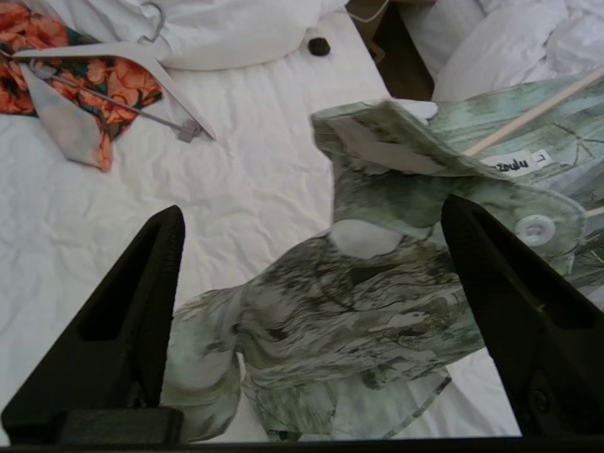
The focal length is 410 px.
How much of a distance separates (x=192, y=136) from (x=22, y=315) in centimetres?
48.0

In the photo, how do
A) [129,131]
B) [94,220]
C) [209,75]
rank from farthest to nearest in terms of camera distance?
[209,75]
[129,131]
[94,220]

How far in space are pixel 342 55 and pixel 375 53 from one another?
0.540m

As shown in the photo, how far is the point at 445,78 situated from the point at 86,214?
118.3 centimetres

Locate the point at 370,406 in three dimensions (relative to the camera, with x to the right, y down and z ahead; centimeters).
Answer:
(11.0, 29.3, 66.2)

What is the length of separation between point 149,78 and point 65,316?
1.829ft

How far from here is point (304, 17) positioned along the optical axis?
101.8cm

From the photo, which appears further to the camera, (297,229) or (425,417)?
(297,229)

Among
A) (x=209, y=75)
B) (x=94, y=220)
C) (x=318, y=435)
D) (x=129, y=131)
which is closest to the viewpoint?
(x=318, y=435)

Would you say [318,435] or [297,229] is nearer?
[318,435]

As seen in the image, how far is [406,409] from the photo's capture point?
2.279 feet

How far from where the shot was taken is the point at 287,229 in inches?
32.08

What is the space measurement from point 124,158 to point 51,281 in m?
0.287

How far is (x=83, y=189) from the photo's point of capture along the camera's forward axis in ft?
2.428

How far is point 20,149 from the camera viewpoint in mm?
744

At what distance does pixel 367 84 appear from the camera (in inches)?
44.40

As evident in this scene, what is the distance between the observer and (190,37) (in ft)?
2.943

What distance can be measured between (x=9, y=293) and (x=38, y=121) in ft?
1.226

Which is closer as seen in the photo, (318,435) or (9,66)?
(318,435)

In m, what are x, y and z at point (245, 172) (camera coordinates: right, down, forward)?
(-0.124, -0.117, 0.865)

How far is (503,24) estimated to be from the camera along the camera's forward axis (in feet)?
4.216

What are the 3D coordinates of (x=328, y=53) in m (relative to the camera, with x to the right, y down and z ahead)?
(0.073, -0.487, 1.149)

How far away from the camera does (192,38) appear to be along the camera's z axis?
900 millimetres
